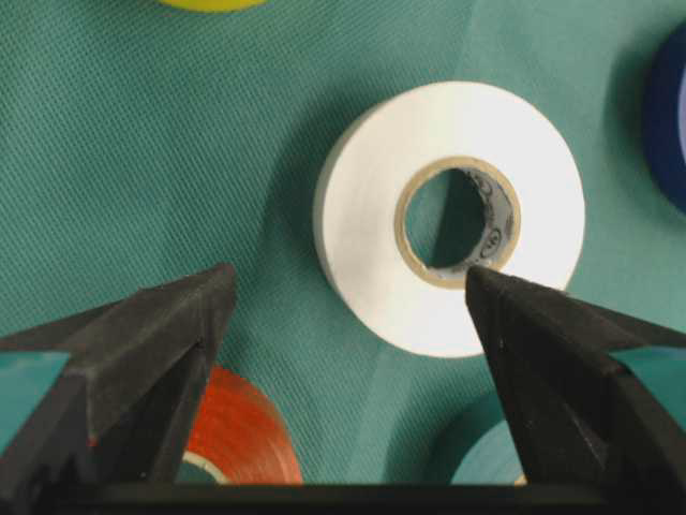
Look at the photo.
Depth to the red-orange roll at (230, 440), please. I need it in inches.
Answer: Approximately 7.2in.
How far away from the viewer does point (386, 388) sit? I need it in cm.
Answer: Roughly 21.1cm.
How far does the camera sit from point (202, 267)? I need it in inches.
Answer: 7.7in.
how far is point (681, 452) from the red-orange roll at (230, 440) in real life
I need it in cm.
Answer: About 12.7cm, straight-line.
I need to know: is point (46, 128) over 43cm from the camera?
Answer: no
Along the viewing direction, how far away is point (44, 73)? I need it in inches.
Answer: It's about 7.1in away.
